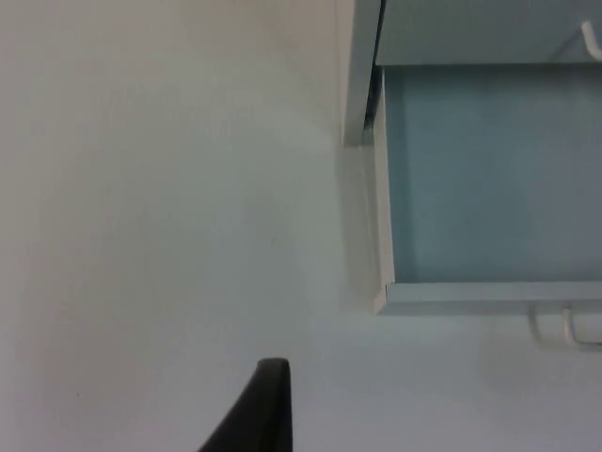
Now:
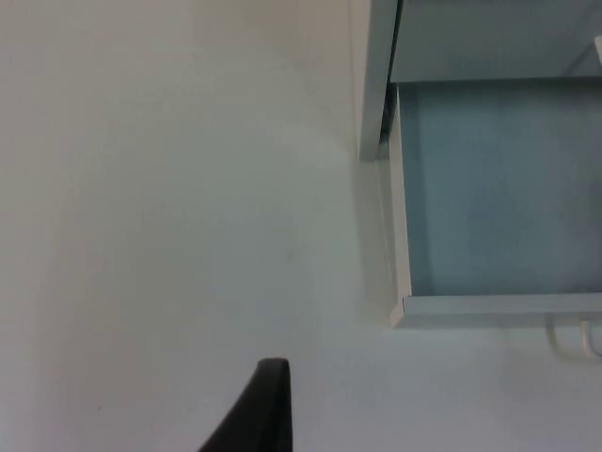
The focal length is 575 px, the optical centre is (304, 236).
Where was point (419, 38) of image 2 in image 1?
[406, 20]
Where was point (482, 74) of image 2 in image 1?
[468, 59]
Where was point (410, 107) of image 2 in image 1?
[395, 92]
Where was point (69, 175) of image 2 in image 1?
[45, 158]
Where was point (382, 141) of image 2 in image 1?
[366, 126]
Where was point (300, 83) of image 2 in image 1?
[284, 66]
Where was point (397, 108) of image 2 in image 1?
[382, 93]
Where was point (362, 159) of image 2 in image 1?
[346, 144]
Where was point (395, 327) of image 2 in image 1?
[378, 313]
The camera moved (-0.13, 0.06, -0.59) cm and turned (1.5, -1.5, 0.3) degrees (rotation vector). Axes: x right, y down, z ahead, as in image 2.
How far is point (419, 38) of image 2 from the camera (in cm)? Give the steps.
In image 1: (406, 20)
Lens distortion: small
With the camera's turn undone = (406, 20) rotated by (-1.5, 1.5, -0.3) degrees = (419, 35)
Parallax in y = 35 - 38 = -3 px, too small to triangulate
Depth ≈ 35.2 cm
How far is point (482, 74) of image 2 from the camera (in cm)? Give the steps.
In image 1: (468, 59)
Lens distortion: small
With the camera's turn undone = (468, 59) rotated by (-1.5, 1.5, -0.3) degrees = (482, 73)
Parallax in y = 73 - 74 = -1 px, too small to triangulate
Depth ≈ 38.9 cm
